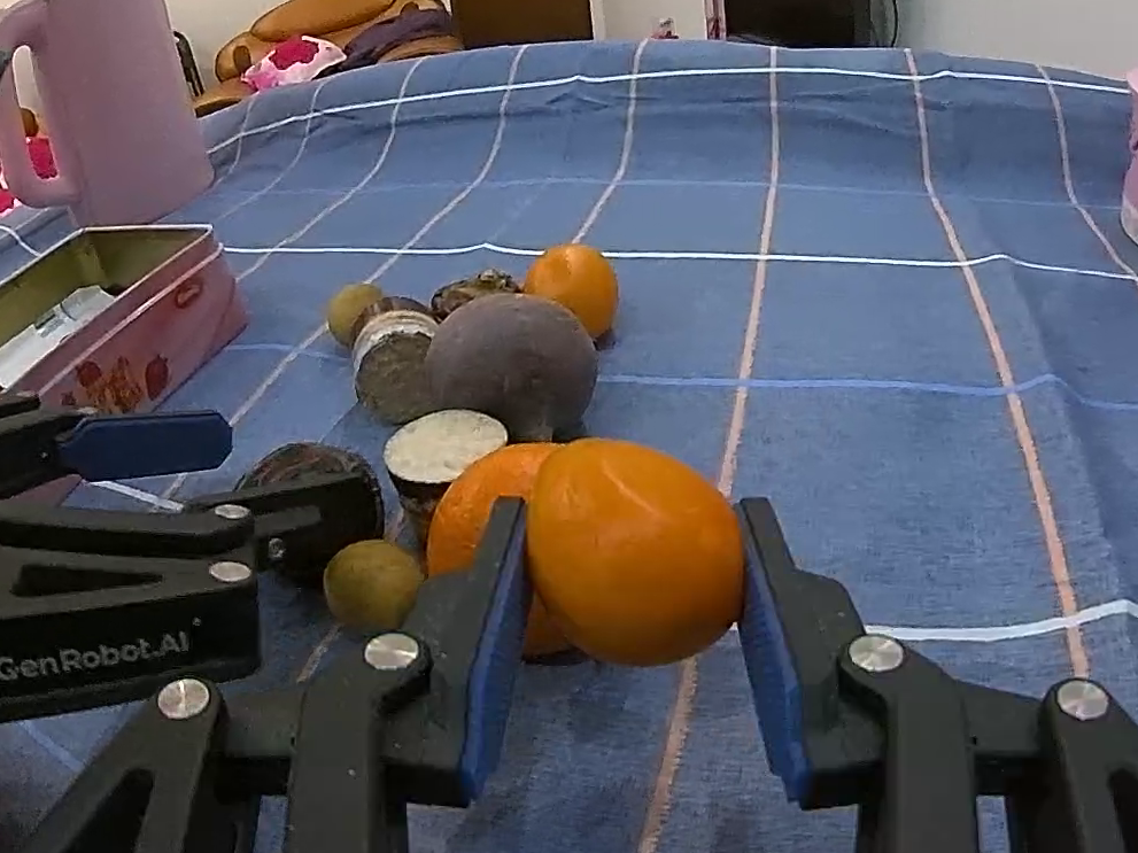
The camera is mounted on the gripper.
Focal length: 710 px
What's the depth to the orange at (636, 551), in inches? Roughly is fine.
4
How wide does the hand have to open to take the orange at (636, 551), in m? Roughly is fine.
0.03
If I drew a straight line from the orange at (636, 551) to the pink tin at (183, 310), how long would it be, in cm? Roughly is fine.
25
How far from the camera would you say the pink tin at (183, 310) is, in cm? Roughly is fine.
26
